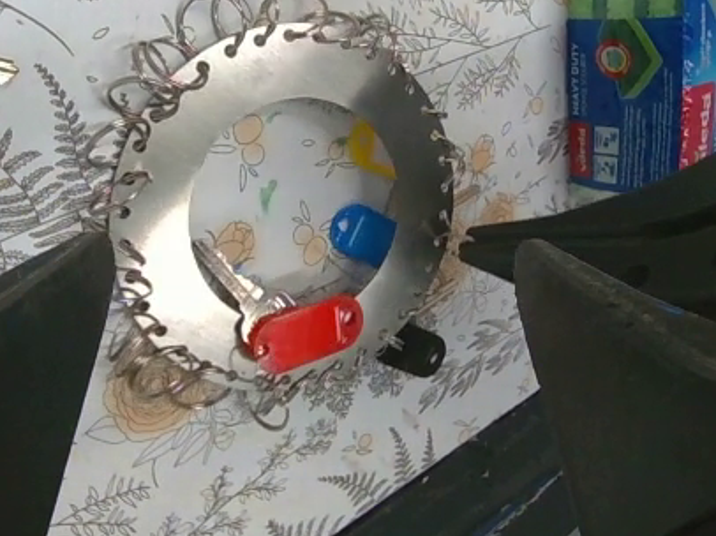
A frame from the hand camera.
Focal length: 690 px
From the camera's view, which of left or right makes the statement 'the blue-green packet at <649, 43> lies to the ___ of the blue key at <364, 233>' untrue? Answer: left
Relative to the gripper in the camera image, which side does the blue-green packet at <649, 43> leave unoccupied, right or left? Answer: left
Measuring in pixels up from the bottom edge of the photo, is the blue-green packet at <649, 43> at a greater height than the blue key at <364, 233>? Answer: yes
